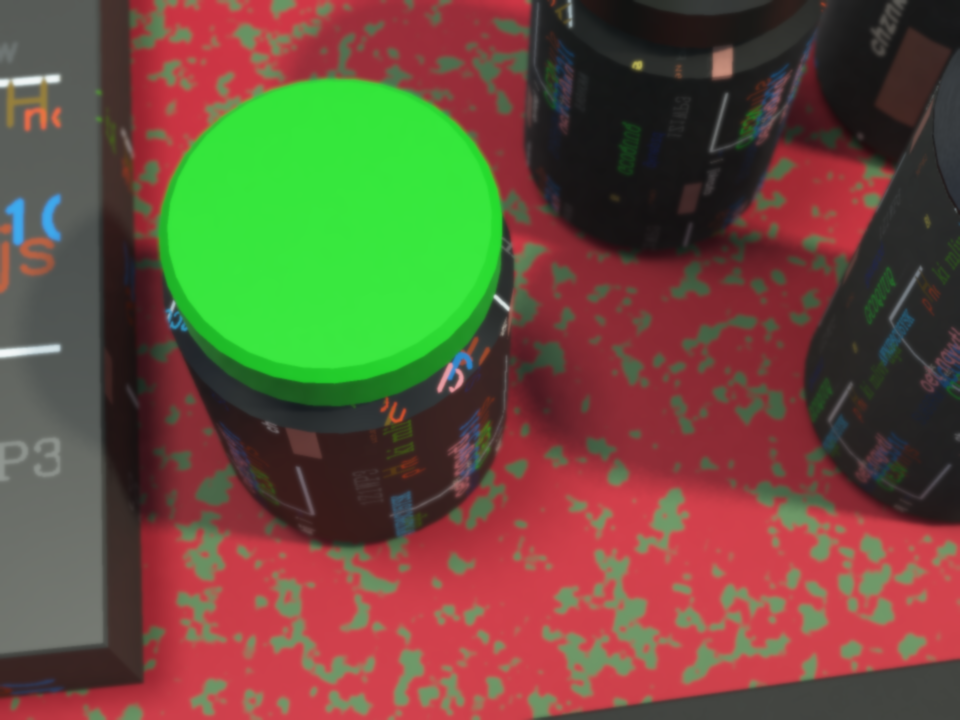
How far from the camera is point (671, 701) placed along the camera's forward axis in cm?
31.0

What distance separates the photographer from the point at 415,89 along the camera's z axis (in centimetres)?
40.7

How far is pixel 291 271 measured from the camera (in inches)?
10.89

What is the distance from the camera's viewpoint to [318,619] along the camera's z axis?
0.35m

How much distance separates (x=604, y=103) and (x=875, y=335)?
0.246 ft

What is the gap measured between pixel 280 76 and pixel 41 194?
8.4 centimetres

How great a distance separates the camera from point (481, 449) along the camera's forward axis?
1.107ft

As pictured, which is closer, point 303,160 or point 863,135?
point 303,160

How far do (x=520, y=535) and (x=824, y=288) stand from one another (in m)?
0.10

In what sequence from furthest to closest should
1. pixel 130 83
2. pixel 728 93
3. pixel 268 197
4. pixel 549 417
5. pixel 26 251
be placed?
1. pixel 130 83
2. pixel 549 417
3. pixel 26 251
4. pixel 728 93
5. pixel 268 197

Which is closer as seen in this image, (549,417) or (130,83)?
(549,417)

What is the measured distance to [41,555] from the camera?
317 mm

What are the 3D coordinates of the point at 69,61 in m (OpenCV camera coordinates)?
(-0.097, -0.071, 0.364)

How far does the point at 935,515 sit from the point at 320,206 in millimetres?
164

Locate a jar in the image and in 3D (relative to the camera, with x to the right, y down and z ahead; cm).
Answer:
(343, 304), at (-2.4, -1.0, 27.4)

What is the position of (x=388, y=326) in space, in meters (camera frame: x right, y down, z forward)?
(-0.016, -0.006, 0.273)

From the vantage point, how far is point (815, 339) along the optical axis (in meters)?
0.36

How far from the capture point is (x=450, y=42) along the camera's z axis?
41.3 centimetres
